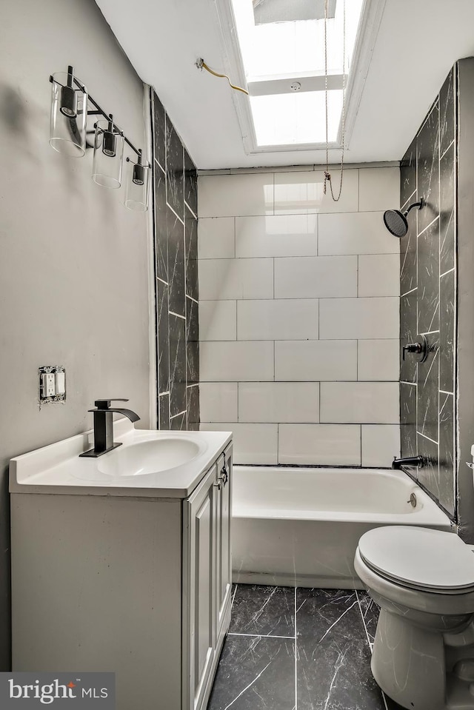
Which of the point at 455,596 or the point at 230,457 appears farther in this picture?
the point at 230,457

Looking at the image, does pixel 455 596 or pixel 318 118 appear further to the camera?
pixel 318 118

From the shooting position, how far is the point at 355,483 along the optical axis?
2.80m

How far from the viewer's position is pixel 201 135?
8.41ft

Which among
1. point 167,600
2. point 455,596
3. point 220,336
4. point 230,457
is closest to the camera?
point 167,600

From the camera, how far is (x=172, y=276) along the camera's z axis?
245cm

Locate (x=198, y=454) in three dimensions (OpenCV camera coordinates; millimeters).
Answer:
(-124, 326, 1367)

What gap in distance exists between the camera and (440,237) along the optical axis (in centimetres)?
216

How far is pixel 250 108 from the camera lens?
89.7 inches

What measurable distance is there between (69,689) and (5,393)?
2.48 ft

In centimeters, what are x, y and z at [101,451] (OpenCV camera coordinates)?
(-46, 33, 141)

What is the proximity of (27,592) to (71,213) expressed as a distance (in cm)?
113

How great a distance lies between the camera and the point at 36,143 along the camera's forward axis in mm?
1215

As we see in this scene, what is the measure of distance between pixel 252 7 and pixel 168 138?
2.61 ft

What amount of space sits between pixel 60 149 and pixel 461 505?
2170 millimetres

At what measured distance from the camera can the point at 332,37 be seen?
187cm

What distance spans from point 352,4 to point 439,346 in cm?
156

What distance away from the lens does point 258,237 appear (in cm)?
300

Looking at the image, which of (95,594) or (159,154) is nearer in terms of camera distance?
(95,594)

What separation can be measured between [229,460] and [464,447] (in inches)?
43.8

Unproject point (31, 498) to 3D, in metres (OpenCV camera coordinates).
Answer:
(-0.52, 0.37, 1.07)

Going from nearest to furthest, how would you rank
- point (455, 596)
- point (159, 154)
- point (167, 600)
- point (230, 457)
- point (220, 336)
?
1. point (167, 600)
2. point (455, 596)
3. point (230, 457)
4. point (159, 154)
5. point (220, 336)

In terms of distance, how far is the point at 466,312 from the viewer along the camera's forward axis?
6.33ft
